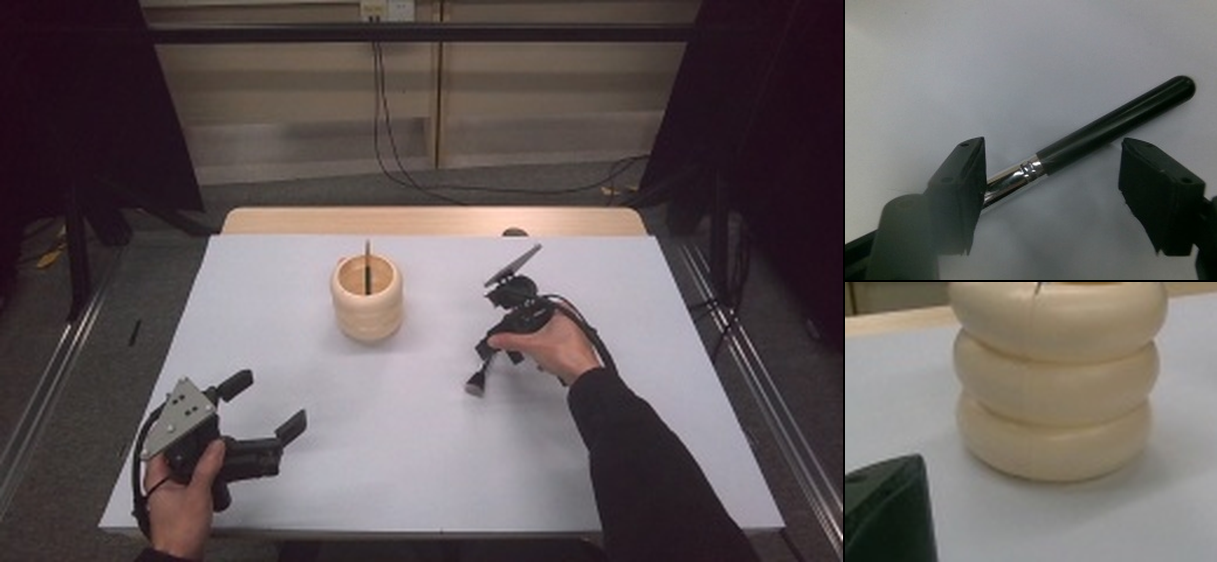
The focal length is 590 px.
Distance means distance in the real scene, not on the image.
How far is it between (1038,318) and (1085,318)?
0.019 m

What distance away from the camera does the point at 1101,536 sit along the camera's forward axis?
0.864 ft

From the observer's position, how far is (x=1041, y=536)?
0.264 metres

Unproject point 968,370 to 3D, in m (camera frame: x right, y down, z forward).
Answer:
(-0.027, -0.024, 0.283)

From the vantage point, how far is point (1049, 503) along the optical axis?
0.284 m

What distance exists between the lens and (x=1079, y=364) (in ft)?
0.865

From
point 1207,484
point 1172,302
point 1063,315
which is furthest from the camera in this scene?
point 1172,302

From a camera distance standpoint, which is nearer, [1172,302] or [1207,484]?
[1207,484]

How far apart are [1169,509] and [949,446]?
0.401 feet

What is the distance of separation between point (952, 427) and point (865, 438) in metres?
0.044

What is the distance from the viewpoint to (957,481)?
30.0 centimetres

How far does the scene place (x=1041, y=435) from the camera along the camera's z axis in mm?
280

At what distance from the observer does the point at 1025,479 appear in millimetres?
301

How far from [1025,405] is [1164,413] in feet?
0.406

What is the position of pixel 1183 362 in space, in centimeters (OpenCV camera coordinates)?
(11.4, -4.5, 43.1)

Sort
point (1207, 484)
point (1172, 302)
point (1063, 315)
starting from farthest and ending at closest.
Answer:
point (1172, 302) → point (1207, 484) → point (1063, 315)

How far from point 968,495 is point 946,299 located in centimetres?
144.0

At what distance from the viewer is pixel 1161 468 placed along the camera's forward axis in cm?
30.9

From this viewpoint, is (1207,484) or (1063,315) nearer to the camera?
(1063,315)

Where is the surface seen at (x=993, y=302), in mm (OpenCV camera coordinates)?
(-15, -50, 259)

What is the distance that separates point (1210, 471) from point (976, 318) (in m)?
0.144

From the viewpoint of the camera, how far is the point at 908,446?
0.327 m
